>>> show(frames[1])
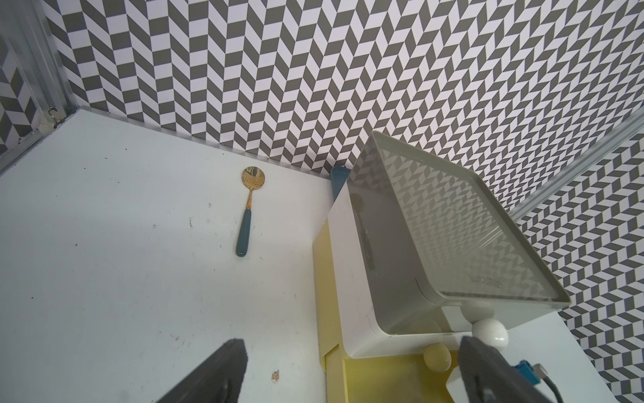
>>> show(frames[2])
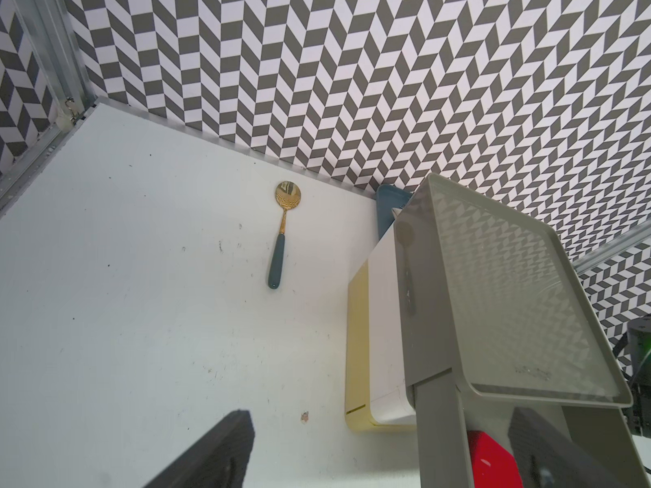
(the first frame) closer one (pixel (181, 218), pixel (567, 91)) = Pixel (181, 218)
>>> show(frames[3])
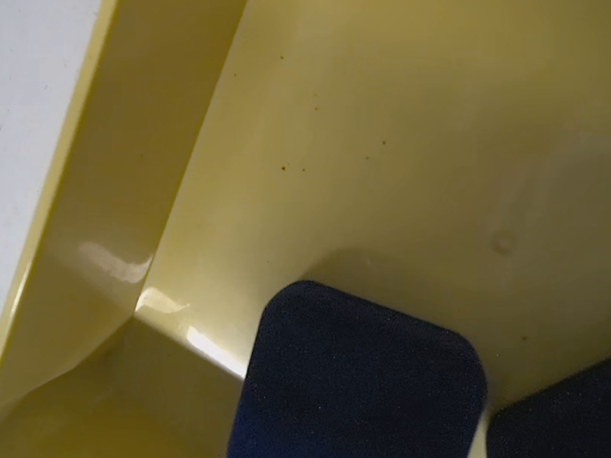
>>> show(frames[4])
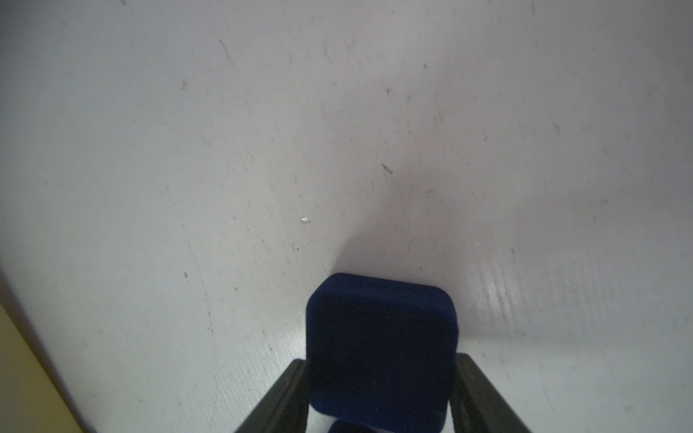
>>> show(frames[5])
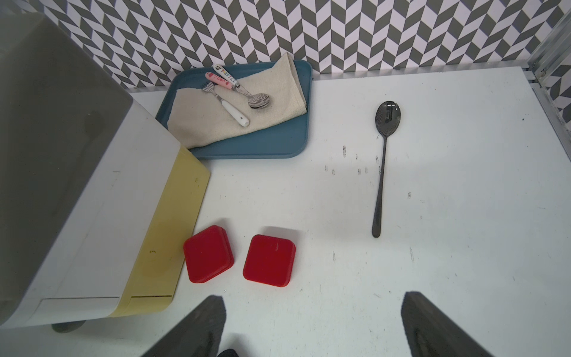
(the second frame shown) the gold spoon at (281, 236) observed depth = 0.44 meters
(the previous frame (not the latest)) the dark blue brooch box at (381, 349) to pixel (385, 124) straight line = 0.08 meters
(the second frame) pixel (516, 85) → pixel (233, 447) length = 0.56 meters
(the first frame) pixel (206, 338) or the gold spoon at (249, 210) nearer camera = Pixel (206, 338)
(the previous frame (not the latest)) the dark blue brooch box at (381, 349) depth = 0.09 meters
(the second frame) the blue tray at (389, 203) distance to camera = 0.57 meters
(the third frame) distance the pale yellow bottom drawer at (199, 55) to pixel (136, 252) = 0.06 meters
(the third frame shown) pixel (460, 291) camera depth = 0.15 meters
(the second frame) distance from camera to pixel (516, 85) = 0.41 meters
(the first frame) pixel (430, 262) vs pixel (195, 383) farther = Pixel (430, 262)
